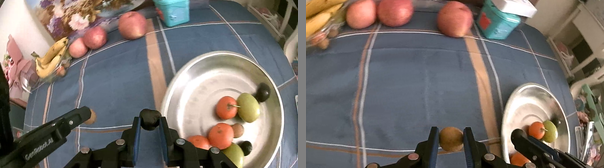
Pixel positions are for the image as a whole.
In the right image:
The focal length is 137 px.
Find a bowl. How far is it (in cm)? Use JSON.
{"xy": [531, 98], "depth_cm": 25.5}
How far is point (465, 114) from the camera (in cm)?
20.6
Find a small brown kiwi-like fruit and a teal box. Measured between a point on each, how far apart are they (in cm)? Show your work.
Small brown kiwi-like fruit: pixel (451, 139), depth ≈ 11.2 cm
Teal box: pixel (498, 23), depth ≈ 25.8 cm
Offset in the image plane ≈ 22.0 cm
Depth offset = 25.8 - 11.2 = 14.6 cm
Straight-line distance = √(offset in the image plane² + depth offset²) = √(22.0² + 14.6²) = 26.4 cm
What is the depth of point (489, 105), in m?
0.223
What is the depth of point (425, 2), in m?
0.265
